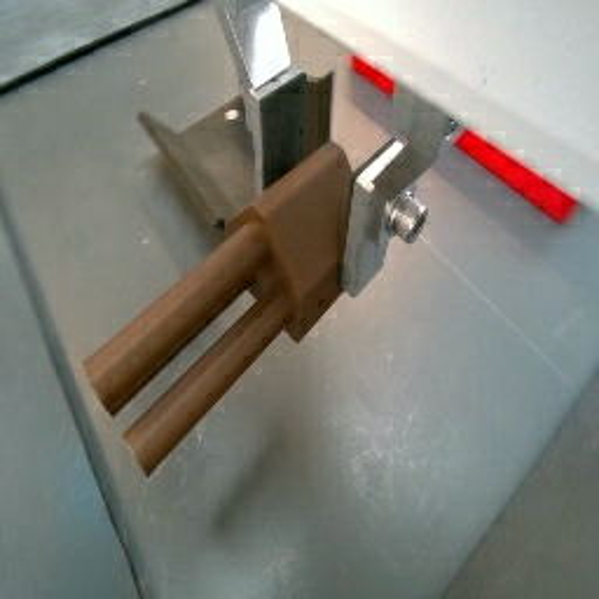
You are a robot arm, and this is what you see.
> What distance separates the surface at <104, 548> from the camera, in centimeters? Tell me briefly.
From where the picture was taken, the surface at <104, 548> is about 18.0 centimeters away.
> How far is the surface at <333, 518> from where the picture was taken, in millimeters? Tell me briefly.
The surface at <333, 518> appears at a camera distance of 198 millimeters.
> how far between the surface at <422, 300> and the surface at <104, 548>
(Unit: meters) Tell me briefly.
distance from the surface at <422, 300> to the surface at <104, 548> is roughly 0.220 meters
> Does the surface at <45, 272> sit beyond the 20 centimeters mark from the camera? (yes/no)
Yes
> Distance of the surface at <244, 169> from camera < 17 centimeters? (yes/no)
No
